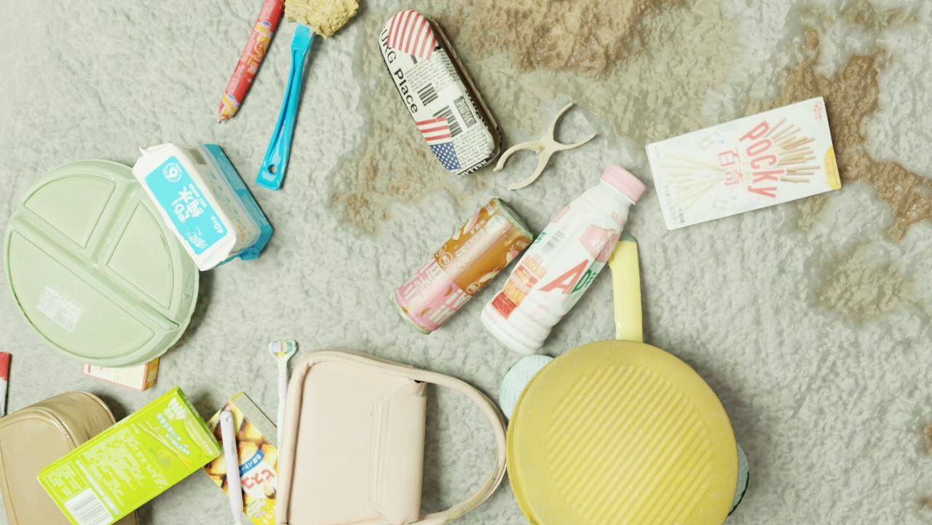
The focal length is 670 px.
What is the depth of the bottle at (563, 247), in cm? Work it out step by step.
Edge pixels: (632, 173), (500, 342)
Actual size parallel to the image plane ≈ 20.5 cm
Apparent size = √((632 - 500)² + (342 - 173)²) = 214 px
Depth = focal length × actual size / apparent size = 670 × 20.5 / 214 = 64.2 cm
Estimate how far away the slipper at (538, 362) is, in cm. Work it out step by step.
Edge pixels: (503, 376), (748, 483)
Actual size parallel to the image plane ≈ 26.2 cm
Apparent size = √((748 - 503)² + (483 - 376)²) = 267 px
Depth = focal length × actual size / apparent size = 670 × 26.2 / 267 = 65.7 cm
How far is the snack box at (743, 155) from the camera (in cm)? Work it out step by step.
Edge pixels: (655, 187), (832, 141)
Actual size parallel to the image plane ≈ 17.0 cm
Apparent size = √((832 - 655)² + (187 - 141)²) = 183 px
Depth = focal length × actual size / apparent size = 670 × 17.0 / 183 = 62.2 cm
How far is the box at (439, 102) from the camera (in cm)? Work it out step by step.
Edge pixels: (394, 15), (482, 167)
Actual size parallel to the image plane ≈ 16.6 cm
Apparent size = √((482 - 394)² + (167 - 15)²) = 176 px
Depth = focal length × actual size / apparent size = 670 × 16.6 / 176 = 63.2 cm
